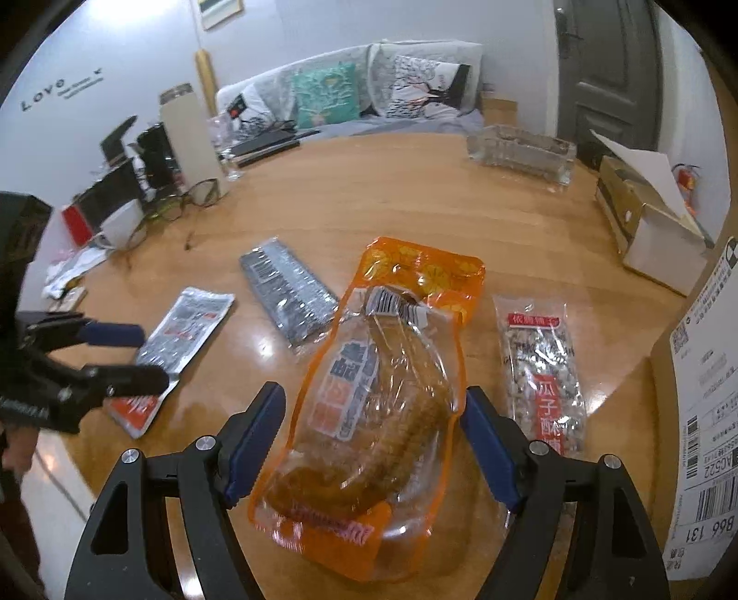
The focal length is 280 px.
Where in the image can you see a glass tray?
[521,152]

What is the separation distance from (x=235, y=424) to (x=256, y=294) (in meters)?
0.12

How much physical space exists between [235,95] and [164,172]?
5.118 ft

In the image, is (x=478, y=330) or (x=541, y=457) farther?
(x=478, y=330)

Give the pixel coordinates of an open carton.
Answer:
[645, 217]

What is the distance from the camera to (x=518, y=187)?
0.901ft

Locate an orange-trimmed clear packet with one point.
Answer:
(373, 406)

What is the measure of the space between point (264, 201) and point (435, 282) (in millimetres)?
274

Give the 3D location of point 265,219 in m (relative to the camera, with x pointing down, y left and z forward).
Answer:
(-0.105, 0.112, 0.285)

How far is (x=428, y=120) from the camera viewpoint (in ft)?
3.48

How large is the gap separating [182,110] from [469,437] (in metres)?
0.49

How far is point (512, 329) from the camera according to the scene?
0.14m

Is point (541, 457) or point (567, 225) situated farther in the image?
point (567, 225)

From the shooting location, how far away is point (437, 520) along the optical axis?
0.09 m

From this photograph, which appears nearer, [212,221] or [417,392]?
[417,392]

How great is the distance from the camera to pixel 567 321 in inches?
5.62

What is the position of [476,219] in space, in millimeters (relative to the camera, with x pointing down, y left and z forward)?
(-84, -96, 229)

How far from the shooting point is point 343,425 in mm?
103

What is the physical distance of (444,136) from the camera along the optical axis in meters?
0.46

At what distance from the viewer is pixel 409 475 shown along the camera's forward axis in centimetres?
9.1
